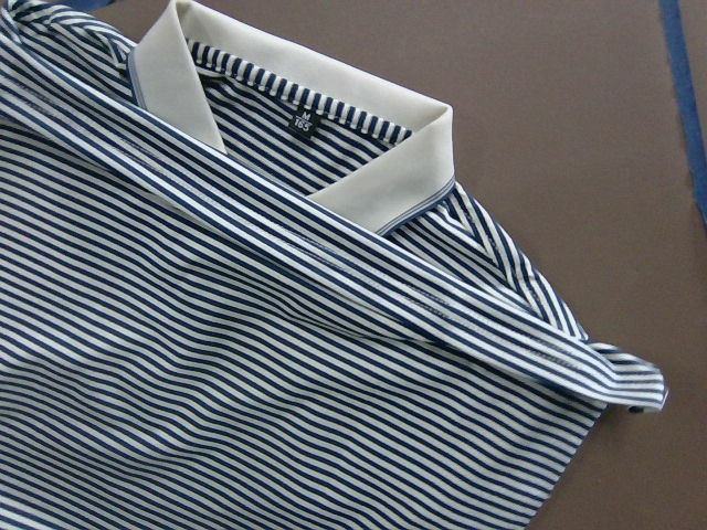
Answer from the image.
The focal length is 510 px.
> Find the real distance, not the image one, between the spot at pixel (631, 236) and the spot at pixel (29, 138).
Measured point to point, the spot at pixel (631, 236) and the spot at pixel (29, 138) are 341 mm apart.
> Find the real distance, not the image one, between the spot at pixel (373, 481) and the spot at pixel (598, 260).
Measured point to point, the spot at pixel (373, 481) and the spot at pixel (598, 260) are 180 mm apart.
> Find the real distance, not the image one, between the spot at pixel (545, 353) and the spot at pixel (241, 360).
Measured point to point, the spot at pixel (545, 353) and the spot at pixel (241, 360) are 169 mm apart.
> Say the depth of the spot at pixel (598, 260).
The camera's distance to the spot at pixel (598, 260) comes out to 288 mm.
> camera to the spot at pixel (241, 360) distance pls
The distance between the lens and the spot at pixel (241, 360) is 290 mm.
